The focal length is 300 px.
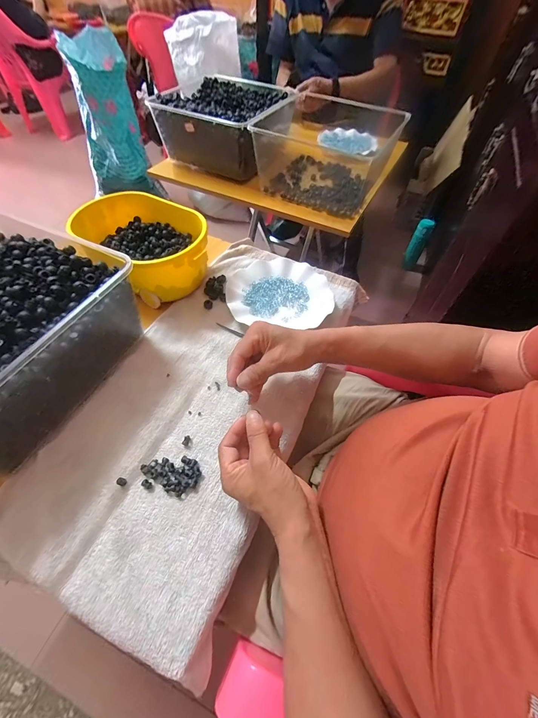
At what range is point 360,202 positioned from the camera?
777mm

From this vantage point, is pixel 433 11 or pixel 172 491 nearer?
pixel 172 491

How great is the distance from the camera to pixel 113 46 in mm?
1197

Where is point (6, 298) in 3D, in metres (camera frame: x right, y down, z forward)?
(-0.329, -0.076, 0.372)

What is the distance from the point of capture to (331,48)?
1191mm

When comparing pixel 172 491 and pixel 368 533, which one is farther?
pixel 172 491

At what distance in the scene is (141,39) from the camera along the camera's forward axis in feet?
4.820

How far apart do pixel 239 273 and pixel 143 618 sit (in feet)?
1.620

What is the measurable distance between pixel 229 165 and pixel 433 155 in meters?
1.270

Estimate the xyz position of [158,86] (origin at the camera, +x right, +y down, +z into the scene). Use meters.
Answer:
(-0.618, -1.524, 1.664)

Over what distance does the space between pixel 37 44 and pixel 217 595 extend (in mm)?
2873

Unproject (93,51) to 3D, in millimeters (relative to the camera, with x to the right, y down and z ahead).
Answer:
(-720, -1261, 1222)

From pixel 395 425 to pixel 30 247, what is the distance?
1.755ft

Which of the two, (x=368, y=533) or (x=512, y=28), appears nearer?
(x=368, y=533)

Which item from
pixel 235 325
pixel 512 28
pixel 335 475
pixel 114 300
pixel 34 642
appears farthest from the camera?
pixel 512 28

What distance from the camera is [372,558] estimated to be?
0.260 metres

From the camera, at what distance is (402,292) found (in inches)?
58.32

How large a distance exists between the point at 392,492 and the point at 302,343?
185mm

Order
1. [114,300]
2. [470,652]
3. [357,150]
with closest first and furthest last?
[470,652], [114,300], [357,150]

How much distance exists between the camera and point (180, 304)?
1.756ft

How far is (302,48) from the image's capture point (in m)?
1.224

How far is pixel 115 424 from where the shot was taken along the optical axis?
15.98 inches

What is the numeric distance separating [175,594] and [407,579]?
228 mm
